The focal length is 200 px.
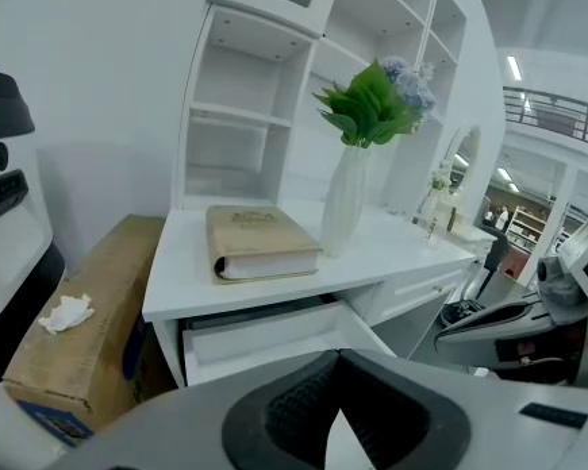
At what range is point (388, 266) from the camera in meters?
0.394

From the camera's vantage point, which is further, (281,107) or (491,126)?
(491,126)

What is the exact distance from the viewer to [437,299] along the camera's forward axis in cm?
76.0

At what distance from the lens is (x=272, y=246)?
11.49 inches

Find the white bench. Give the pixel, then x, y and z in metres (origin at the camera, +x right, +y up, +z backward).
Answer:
(189,276), at (-0.145, -0.054, -0.271)

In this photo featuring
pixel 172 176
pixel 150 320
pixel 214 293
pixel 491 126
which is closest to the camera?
pixel 150 320

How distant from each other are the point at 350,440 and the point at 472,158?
2.187 m

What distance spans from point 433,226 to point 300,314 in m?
0.517

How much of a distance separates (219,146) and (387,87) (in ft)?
1.939

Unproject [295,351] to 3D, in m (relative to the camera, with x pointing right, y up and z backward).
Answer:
(-0.004, -0.246, -0.392)

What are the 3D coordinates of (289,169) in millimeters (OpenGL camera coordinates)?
(-21, 270, -833)

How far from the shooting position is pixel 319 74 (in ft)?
2.247

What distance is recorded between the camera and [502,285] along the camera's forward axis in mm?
2494

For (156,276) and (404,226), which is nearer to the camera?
(156,276)

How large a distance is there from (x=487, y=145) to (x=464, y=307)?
68.71 inches

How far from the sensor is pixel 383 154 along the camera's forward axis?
987 mm

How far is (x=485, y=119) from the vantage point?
4.070 feet

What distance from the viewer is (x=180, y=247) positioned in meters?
0.336
